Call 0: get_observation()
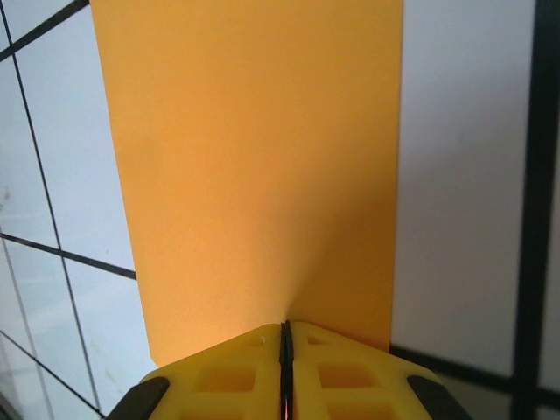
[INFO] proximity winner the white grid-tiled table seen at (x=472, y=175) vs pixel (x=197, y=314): white grid-tiled table seen at (x=472, y=175)
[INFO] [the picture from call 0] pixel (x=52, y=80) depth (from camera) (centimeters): 14.3
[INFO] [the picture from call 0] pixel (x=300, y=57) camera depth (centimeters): 7.3
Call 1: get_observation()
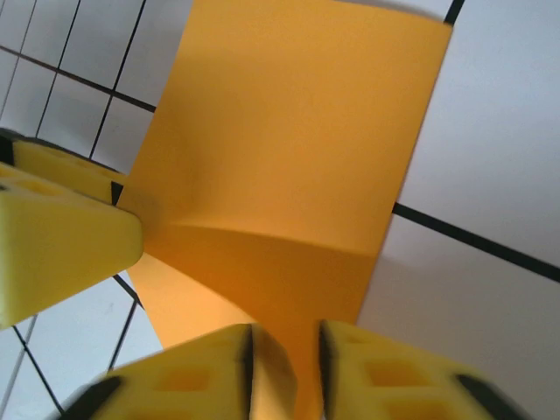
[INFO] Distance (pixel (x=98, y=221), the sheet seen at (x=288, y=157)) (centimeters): 7.3
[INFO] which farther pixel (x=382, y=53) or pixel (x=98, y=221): pixel (x=382, y=53)
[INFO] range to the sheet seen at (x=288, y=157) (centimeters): 13.8
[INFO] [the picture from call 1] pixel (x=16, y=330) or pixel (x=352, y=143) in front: pixel (x=352, y=143)
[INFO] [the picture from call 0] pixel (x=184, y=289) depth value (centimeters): 11.9
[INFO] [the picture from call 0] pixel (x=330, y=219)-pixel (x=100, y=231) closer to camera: pixel (x=330, y=219)
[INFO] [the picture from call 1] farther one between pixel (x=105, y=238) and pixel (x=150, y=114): pixel (x=150, y=114)
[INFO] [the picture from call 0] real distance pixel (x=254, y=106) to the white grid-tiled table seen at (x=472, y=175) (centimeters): 5.0
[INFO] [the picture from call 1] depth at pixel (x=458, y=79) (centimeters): 11.4
